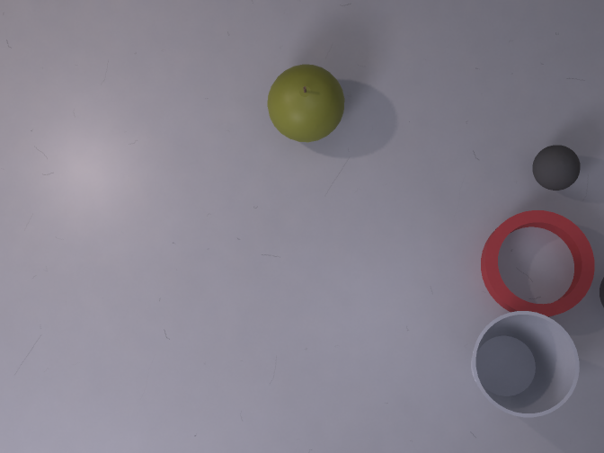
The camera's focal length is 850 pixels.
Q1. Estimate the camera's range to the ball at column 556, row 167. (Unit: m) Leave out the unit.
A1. 0.787

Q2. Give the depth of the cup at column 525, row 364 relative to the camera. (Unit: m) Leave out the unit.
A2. 0.793

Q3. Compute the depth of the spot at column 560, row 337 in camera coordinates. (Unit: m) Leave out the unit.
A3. 0.725

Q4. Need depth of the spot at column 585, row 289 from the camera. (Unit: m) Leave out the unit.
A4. 0.784

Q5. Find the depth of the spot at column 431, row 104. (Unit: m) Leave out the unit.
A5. 0.845

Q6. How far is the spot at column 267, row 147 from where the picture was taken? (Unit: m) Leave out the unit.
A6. 0.842

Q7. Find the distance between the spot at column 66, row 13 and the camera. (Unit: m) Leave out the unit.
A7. 0.875

